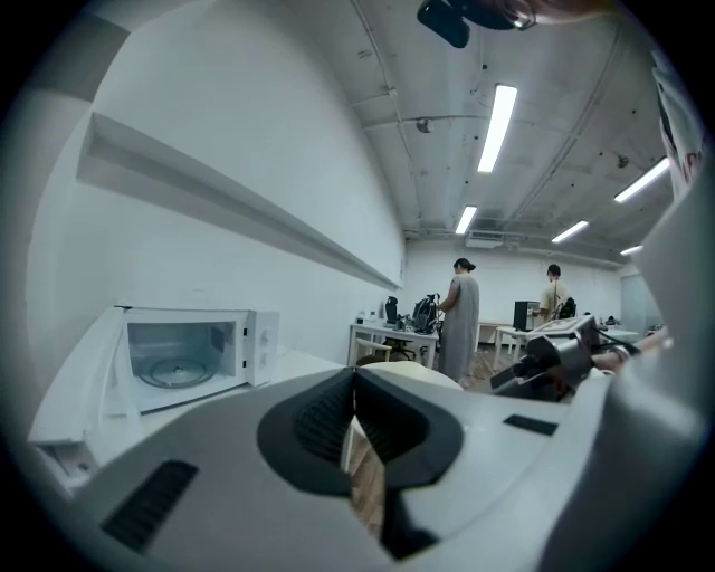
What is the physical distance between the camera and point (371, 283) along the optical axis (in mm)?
2497

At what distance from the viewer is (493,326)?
3735mm

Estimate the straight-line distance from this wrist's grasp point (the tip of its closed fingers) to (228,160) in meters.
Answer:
0.803

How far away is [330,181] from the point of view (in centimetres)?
108.3

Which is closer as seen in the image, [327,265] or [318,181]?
[318,181]

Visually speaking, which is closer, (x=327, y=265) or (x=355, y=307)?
(x=327, y=265)

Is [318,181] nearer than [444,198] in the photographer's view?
Yes

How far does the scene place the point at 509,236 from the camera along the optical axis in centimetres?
335.6

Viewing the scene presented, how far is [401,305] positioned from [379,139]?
3.839 m

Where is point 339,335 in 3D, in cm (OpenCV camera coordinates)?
(-19.1, 50.5, 168.1)

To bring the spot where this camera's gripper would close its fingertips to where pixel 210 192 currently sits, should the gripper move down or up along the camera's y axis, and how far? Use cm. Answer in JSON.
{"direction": "up", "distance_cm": 45.7}

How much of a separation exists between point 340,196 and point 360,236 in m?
0.484

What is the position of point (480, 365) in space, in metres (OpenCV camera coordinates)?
(2.237, 1.445, 2.497)

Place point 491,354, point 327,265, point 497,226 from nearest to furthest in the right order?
point 327,265 < point 491,354 < point 497,226

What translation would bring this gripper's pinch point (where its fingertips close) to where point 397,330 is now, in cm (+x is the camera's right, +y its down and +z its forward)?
(43.2, 43.5, 171.1)

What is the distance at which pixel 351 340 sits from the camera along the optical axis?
193.4cm

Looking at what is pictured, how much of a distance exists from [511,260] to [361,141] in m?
4.786

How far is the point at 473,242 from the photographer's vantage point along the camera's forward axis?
3798 millimetres

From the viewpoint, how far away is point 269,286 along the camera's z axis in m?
0.890

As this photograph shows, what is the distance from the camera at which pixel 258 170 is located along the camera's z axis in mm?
583

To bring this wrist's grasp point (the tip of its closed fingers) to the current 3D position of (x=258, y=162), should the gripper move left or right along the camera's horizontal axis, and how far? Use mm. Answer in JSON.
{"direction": "left", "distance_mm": 438}

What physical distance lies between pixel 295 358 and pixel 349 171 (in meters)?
1.500

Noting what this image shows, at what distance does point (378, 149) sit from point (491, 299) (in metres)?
4.383

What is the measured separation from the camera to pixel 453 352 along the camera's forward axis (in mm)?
1582

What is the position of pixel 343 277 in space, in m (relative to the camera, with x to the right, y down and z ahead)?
(-0.144, -0.090, 1.695)

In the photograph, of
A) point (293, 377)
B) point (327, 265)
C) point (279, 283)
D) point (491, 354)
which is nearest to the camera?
point (293, 377)

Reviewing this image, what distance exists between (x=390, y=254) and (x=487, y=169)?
1.920 meters
